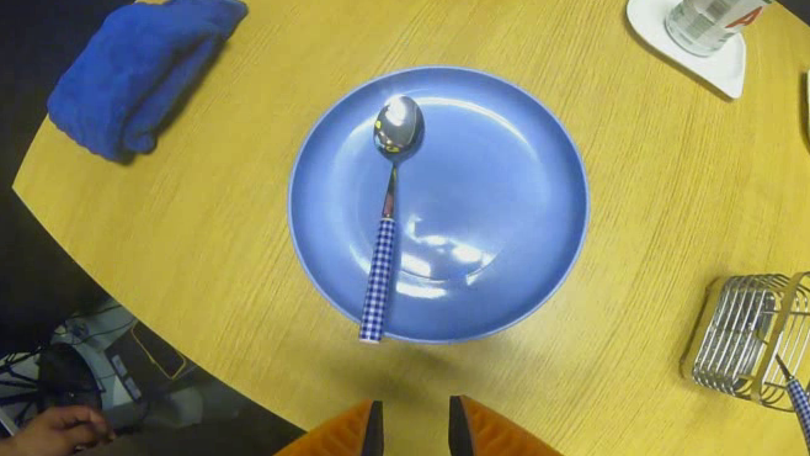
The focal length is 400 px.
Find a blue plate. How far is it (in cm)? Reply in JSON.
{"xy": [507, 207], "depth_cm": 27.7}
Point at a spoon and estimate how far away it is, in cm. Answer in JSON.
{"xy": [387, 213], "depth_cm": 27.1}
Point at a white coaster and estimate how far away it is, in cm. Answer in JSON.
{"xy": [654, 15], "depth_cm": 28.8}
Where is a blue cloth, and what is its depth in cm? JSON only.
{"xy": [145, 72], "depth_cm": 25.1}
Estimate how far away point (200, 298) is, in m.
0.295
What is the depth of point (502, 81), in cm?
26.9
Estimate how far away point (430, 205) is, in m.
0.282
